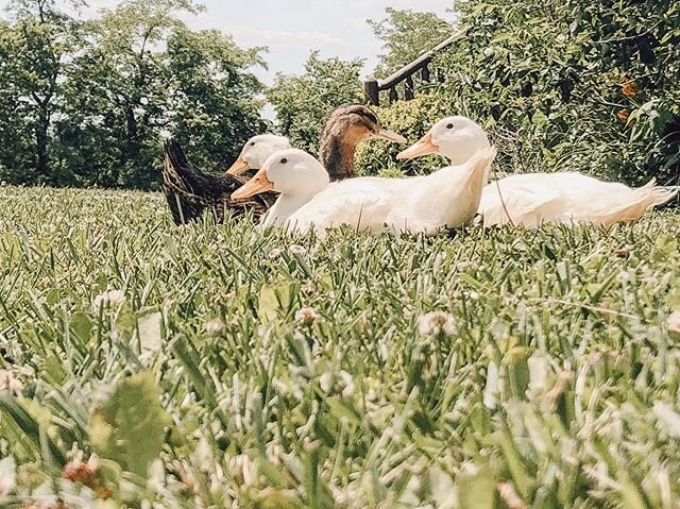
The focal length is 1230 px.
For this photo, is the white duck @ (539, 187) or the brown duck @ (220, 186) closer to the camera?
white duck
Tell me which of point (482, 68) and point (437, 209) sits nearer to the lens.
point (437, 209)
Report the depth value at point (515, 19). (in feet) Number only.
9.9
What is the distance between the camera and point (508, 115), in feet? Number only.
9.7
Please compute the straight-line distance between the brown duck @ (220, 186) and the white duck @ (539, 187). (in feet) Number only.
2.3
